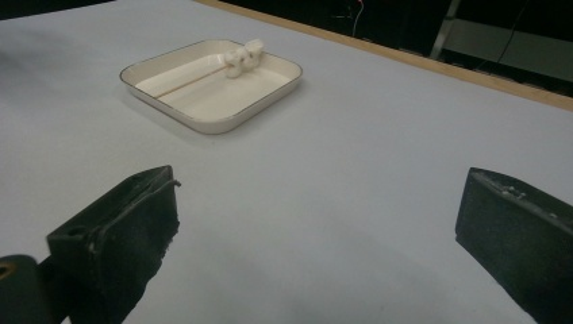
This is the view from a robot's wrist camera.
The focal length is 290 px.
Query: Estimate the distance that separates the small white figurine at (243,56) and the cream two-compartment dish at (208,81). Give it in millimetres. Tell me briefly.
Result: Roughly 54 mm in a straight line.
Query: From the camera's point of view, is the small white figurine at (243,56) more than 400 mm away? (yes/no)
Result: No
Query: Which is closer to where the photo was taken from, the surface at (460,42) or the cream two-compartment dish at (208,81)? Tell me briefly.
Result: Should be the cream two-compartment dish at (208,81).
